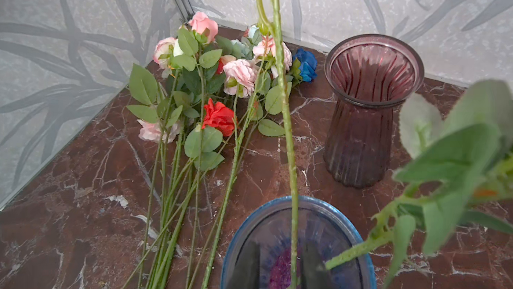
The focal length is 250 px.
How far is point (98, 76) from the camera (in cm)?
65.3
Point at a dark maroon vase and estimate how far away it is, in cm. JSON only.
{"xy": [364, 117], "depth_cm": 27.9}
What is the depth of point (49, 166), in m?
0.529
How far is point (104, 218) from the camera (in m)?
0.443
